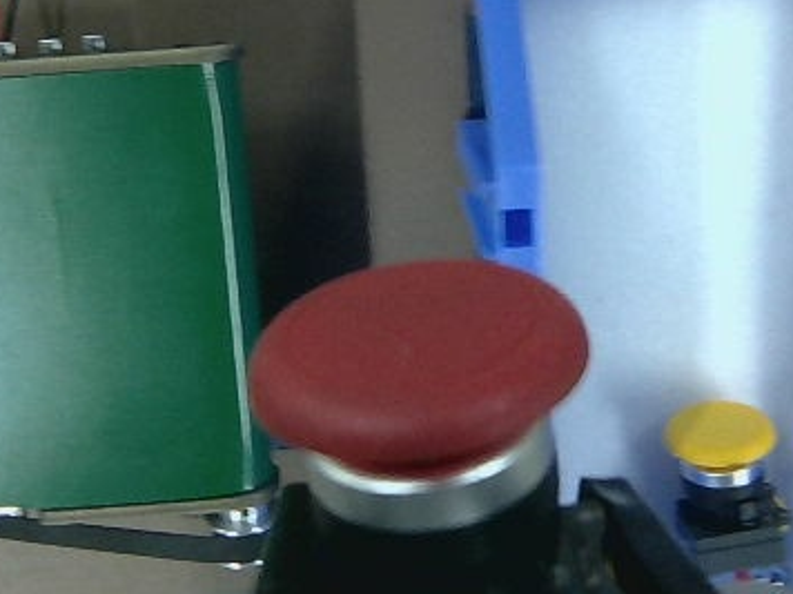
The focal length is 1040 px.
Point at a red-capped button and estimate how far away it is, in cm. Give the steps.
Location: (404, 370)
Opposite edges: (252, 368), (582, 368)
Apparent size = 582 − 252 = 330 px
True size ≈ 4.3 cm
Distance = focal length × true size / apparent size = 1040 × 4.3 / 330 = 13.6 cm
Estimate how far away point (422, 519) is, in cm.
12.7
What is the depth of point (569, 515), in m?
0.145
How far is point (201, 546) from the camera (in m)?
0.364
